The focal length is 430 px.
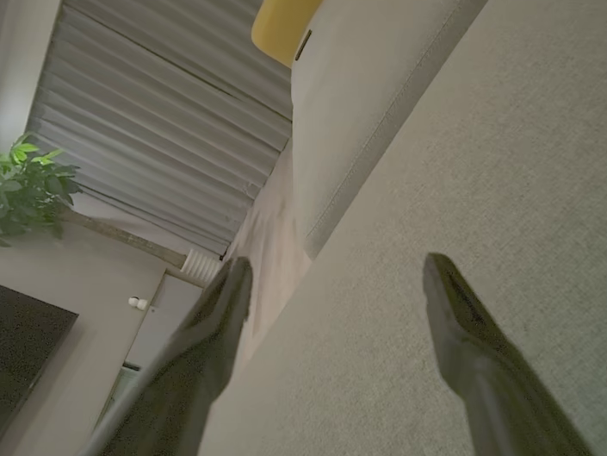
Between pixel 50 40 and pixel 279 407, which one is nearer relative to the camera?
pixel 279 407

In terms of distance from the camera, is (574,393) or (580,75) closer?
(574,393)

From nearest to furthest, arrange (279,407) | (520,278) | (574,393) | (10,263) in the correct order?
(574,393)
(520,278)
(279,407)
(10,263)

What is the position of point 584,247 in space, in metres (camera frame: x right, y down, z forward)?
(0.117, 0.008, 0.169)

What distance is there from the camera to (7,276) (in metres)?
3.095

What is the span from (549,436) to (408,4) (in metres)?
0.784

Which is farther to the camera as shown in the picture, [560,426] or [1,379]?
[1,379]

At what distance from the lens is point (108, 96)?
3.879m

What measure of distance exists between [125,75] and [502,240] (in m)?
4.161

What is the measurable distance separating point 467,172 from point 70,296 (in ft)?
11.603

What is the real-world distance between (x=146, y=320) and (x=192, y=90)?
207.9 cm

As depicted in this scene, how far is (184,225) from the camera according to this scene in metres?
4.493

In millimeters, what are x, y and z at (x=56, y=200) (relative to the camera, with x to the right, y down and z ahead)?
(-1987, -221, 3533)

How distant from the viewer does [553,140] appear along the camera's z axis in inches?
8.25

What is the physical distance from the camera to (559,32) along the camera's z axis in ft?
0.805

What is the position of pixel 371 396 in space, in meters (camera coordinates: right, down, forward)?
(0.042, 0.103, 0.257)

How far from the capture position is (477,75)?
0.317 meters

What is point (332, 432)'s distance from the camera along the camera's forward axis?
0.281 metres

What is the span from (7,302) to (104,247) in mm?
1081

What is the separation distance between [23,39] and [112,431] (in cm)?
448.0

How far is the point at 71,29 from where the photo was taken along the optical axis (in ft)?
11.876

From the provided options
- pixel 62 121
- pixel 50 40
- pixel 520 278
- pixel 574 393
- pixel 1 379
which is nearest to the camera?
pixel 574 393

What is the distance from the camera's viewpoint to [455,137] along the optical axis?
0.300 metres
